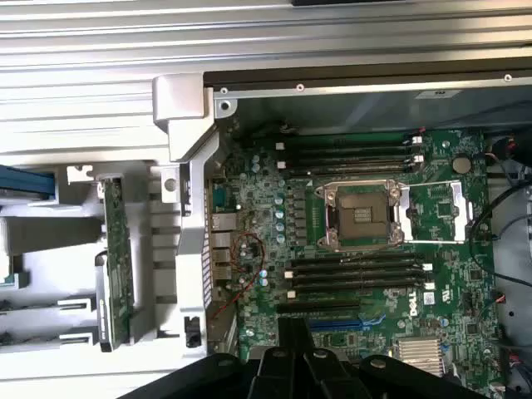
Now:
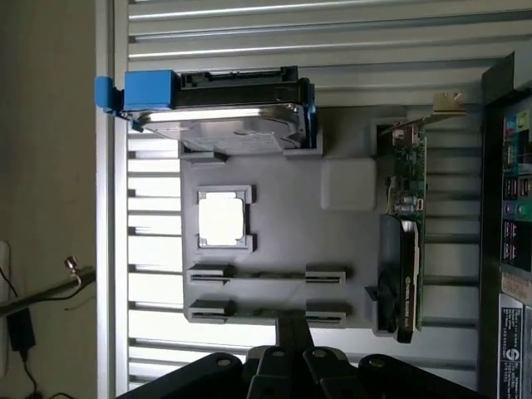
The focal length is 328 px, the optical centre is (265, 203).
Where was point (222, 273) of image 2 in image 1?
out of view
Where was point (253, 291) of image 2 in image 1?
[24, 321]
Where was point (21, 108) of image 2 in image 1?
out of view
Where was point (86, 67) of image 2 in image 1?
out of view
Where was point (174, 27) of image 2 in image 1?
out of view
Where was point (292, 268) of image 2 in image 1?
[57, 299]
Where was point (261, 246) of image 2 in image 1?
[31, 282]
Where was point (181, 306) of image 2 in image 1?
out of view
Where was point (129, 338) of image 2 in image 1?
out of view
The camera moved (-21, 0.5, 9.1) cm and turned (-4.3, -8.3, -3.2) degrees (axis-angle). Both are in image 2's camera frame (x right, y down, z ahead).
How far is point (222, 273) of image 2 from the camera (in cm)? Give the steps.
Same point in image 1: out of view, so can't triangulate
Estimated depth ≈ 30.0 cm
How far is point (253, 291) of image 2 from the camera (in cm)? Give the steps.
Same point in image 1: (24, 321)
Lens distortion: small
With the camera's turn undone = (24, 321) rotated by (4.3, 8.3, 3.2) degrees = (90, 274)
Shift in x = 90 - 253 = -163 px
Pixels from centre = 90 - 265 = -175 px
Depth = (focal length * move right - pixels from centre * move ahead) / shift = (328 * (-21) - (-175) * 9.1) / (-163) = (-6888 - (-1592.5)) / (-163) = -5295.5 / (-163) = 32.5 cm
